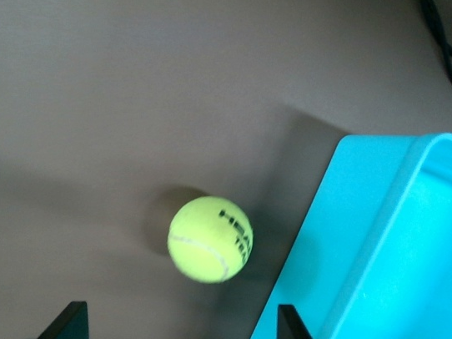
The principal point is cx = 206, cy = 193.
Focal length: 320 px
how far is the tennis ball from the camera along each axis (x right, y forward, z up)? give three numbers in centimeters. 0.3, 22.8, -3.2
